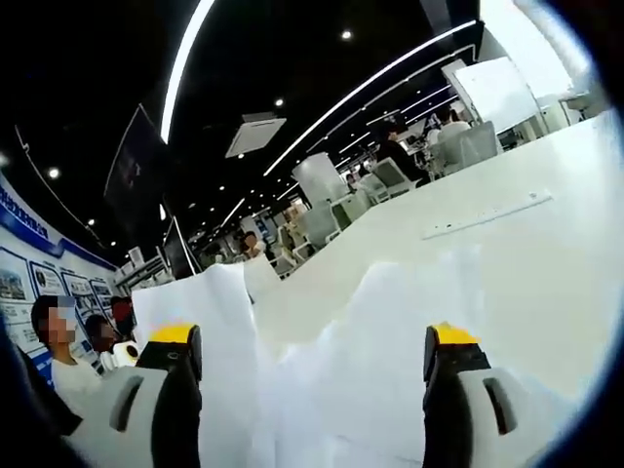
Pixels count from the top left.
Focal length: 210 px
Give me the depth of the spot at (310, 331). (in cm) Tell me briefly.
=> About 30.2 centimetres from the camera.
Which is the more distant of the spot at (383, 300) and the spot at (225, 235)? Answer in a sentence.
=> The spot at (225, 235) is more distant.
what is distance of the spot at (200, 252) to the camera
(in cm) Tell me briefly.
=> Depth: 429.3 centimetres.
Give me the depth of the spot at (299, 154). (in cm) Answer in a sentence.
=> It's roughly 517.8 centimetres from the lens.
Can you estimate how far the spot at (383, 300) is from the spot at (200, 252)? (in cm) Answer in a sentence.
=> The distance is about 486.4 centimetres.
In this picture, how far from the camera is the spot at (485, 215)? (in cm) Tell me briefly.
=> 28.4 centimetres from the camera.
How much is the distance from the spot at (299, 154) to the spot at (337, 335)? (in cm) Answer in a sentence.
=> That's roughly 546.0 centimetres.
